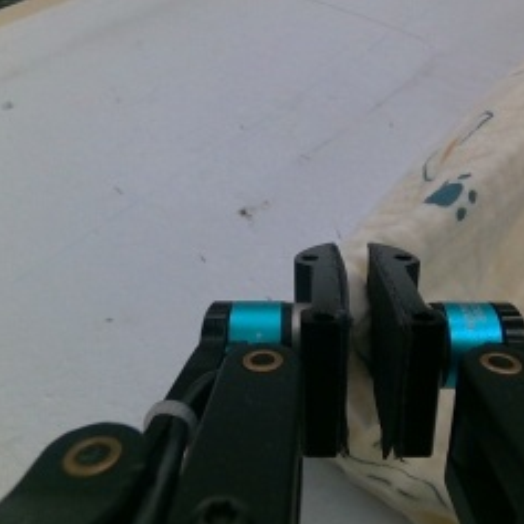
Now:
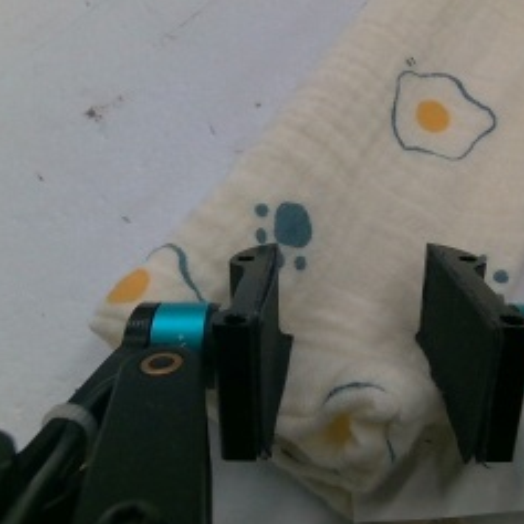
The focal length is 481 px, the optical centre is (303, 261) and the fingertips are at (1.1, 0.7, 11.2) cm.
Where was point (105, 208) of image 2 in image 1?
[252, 289]
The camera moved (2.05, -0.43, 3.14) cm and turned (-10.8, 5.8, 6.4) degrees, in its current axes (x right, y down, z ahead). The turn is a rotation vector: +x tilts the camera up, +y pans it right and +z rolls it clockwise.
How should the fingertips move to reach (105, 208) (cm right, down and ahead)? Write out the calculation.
In image 1: (252, 289)
Lens distortion: small
Corrected for the turn = (252, 289) rotated by (10.8, -5.8, -6.4) degrees = (200, 206)
Shift in x = 200 - 105 = 95 px
Pixels from centre = 200 - 303 = -103 px
Depth = (focal length * move right - pixels from centre * move ahead) / shift = (481 * 2.05 - (-103) * 3.14) / 95 = (986.05 - (-323.42)) / 95 = 1309.47 / 95 = 13.8 cm
Right of the camera = (x - centre x) * depth / focal length = (105 - 303) * 13.8 / 481 = -5.7 cm
Down from the camera = (y - centre y) * depth / focal length = (208 - 261) * 13.8 / 481 = -1.5 cm
From the fingertips = (right, down, depth) - fingertips = (-5.7, -1.5, 13.8) - (1.1, 0.7, 11.2) = (-6.8, -2.2, 2.6) cm
Between the fingers? no
